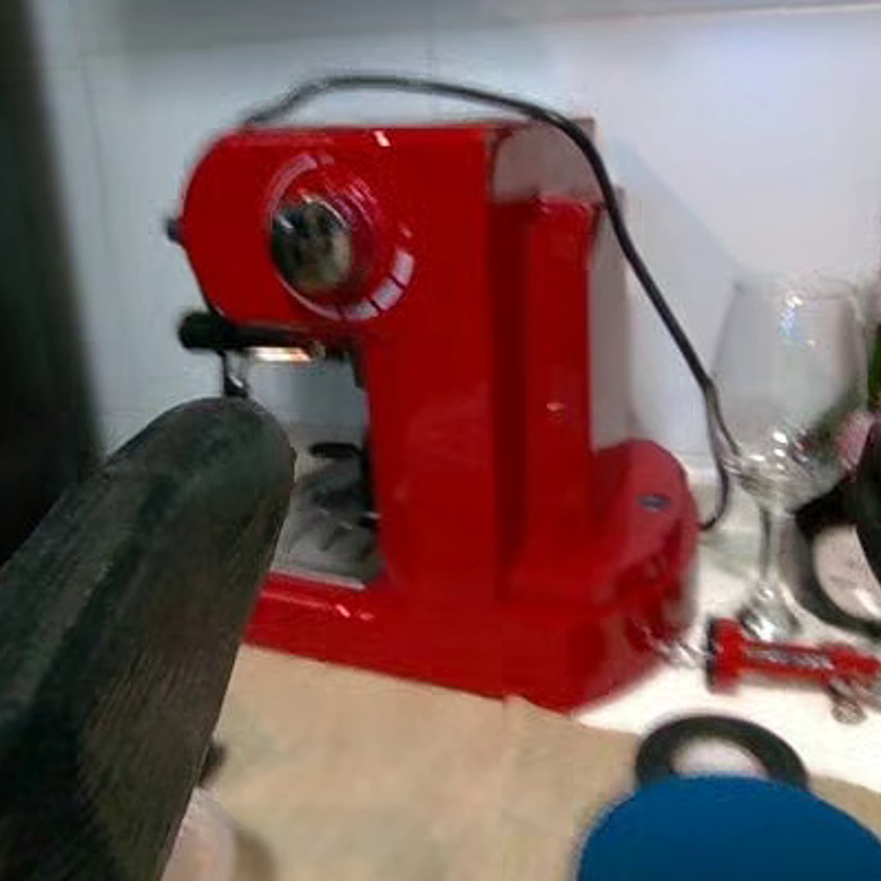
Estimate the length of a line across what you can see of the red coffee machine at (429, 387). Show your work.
Real size ~ 27.6 cm
Edges: (373, 130), (498, 694)
Size in the image = sqrt((498 - 373)**2 + (694 - 130)**2) = 578 px
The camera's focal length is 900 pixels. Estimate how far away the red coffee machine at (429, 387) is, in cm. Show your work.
Distance from the camera = focal length * real size / size in the image = 900 * 27.6 / 578 = 43.0 cm
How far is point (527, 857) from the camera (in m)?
0.36
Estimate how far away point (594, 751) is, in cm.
41.8
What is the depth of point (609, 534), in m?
0.47
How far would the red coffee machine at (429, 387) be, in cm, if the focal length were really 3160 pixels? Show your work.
Distance from the camera = focal length * real size / size in the image = 3160 * 27.6 / 578 = 150.9 cm
